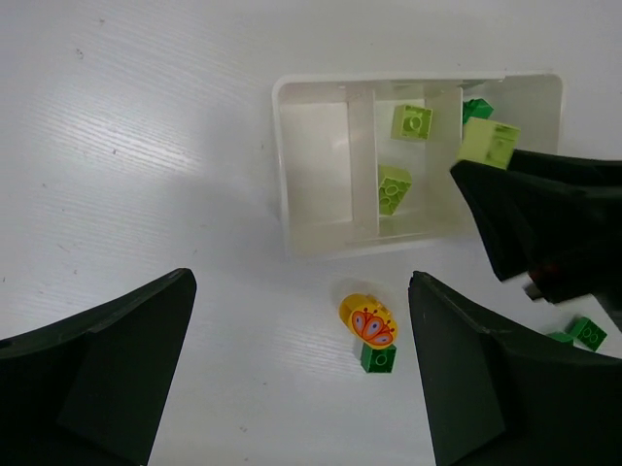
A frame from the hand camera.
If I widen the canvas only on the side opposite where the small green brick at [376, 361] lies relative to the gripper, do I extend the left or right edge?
left
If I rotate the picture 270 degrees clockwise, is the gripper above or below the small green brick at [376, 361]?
below
